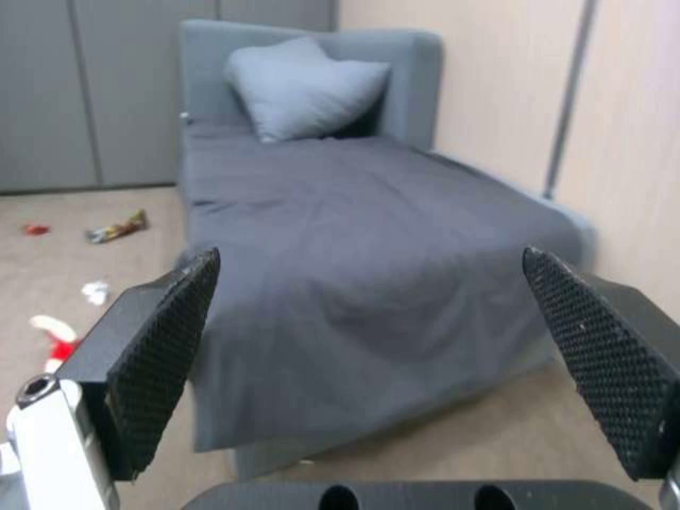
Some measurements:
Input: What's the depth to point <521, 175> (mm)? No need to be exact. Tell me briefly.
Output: The camera sees point <521, 175> at a depth of 955mm.
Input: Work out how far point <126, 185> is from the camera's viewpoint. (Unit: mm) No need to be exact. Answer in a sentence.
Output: Relative to the camera, point <126, 185> sits at a depth of 1713mm.
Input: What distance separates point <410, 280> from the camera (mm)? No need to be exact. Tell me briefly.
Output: Point <410, 280> lies at roughly 534mm from the camera.
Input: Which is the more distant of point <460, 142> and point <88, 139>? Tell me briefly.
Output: For point <460, 142> versus point <88, 139>, the deeper object is point <88, 139>.
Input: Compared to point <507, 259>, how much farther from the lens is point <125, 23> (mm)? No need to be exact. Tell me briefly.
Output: Measured from the camera, point <125, 23> sits behind point <507, 259> by 859mm.
